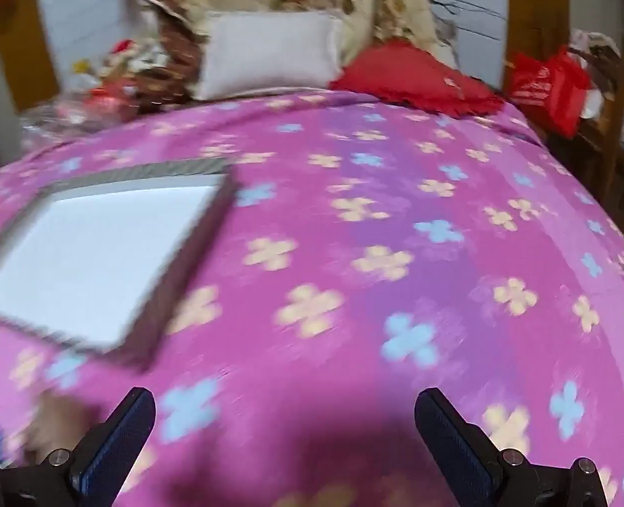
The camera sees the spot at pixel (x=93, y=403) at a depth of 14.2 centimetres.
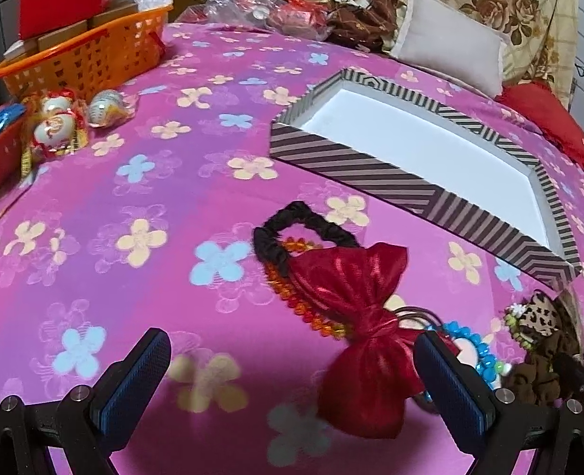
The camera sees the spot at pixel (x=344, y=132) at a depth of 30.4 centimetres.
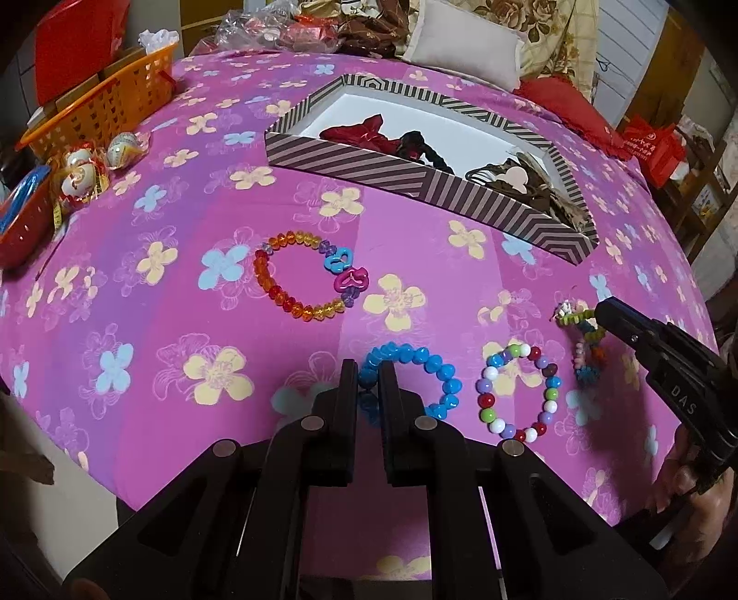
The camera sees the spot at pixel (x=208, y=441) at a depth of 12.4 centimetres.
